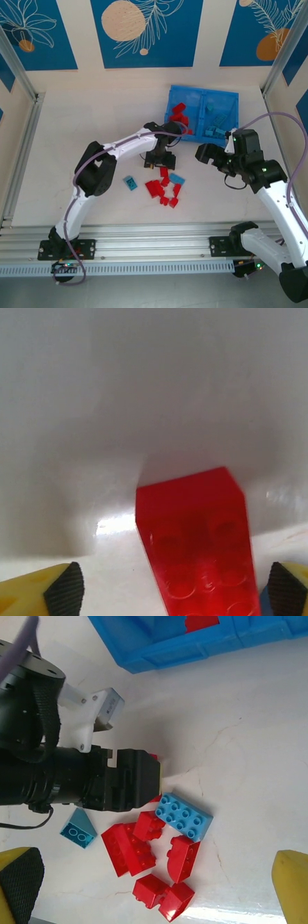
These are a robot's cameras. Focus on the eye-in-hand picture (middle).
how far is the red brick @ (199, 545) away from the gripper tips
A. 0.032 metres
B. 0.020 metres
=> B.
